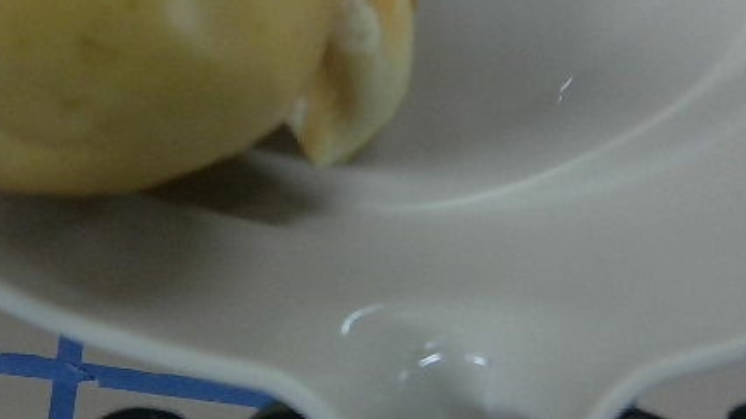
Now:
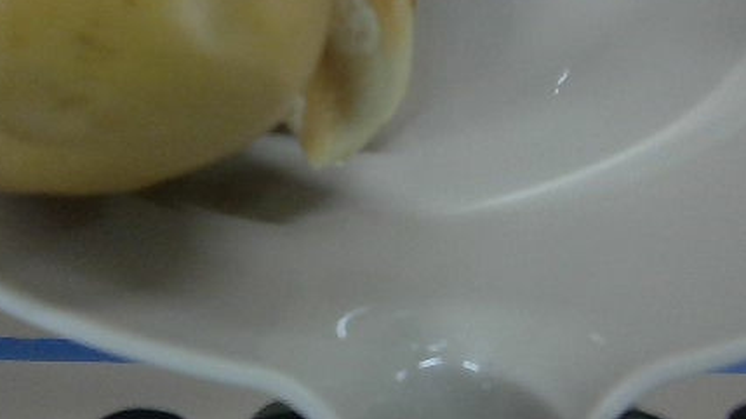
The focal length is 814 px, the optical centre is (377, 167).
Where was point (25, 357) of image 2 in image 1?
[150, 389]
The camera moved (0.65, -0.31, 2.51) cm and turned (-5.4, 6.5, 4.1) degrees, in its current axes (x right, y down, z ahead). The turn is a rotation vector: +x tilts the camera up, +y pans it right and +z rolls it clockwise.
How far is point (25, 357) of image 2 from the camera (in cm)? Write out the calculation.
Match in image 1: (150, 389)
Lens distortion: small
Without the rotation = (150, 389) rotated by (5.4, -6.5, -4.1) degrees = (67, 334)
Parallax in x = 67 − 25 = 42 px
Pixels from centre = 67 − 377 = -310 px
Depth = (focal length × move right − pixels from centre × move ahead) ÷ parallax = (814 × 0.65 − (-310) × 2.51) ÷ 42 = (529.1 − (-778.1)) ÷ 42 = 1307.2 ÷ 42 = 31.1 cm
